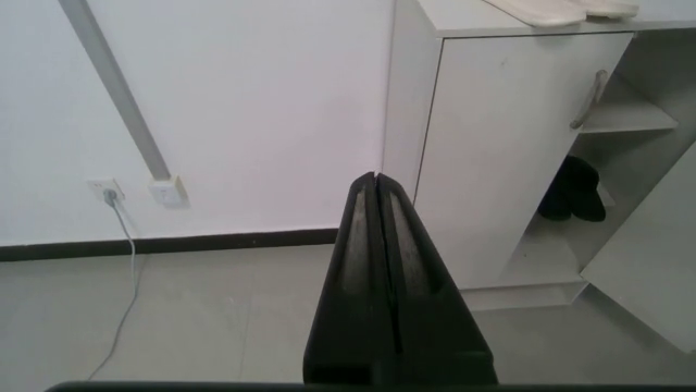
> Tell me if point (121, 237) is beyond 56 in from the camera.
No.
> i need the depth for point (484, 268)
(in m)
0.722 m.
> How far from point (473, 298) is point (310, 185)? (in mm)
488 mm.
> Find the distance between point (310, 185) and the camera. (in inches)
32.8 in.
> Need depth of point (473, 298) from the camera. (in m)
0.878 m.
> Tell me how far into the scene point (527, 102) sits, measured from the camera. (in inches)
17.4 in.
